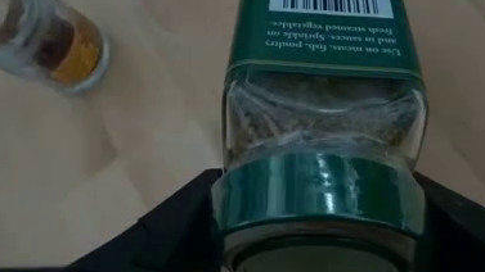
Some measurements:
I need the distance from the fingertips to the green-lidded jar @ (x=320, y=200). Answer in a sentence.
Right now, the green-lidded jar @ (x=320, y=200) is 4.3cm from the gripper tips.

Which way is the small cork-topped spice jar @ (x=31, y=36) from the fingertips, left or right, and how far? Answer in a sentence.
To line the gripper up with the small cork-topped spice jar @ (x=31, y=36), it needs to move 11.0cm to the left.

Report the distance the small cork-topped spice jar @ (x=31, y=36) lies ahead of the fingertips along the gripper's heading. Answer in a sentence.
The forward distance from the fingertips along the gripper's axis to the small cork-topped spice jar @ (x=31, y=36) is 7.9cm.

